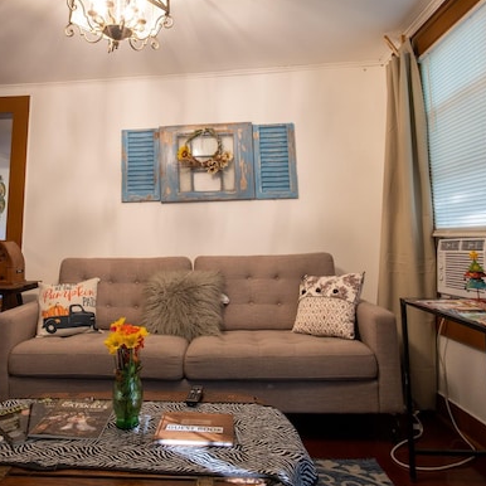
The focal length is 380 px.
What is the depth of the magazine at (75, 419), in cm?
130.3
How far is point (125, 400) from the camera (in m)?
1.238
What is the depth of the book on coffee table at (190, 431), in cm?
119.7
